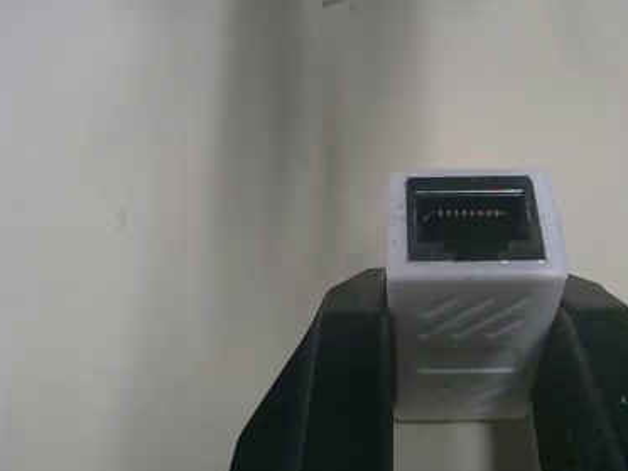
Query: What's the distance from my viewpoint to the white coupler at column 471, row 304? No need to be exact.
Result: roughly 8 cm
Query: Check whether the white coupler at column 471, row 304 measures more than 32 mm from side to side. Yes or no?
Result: no
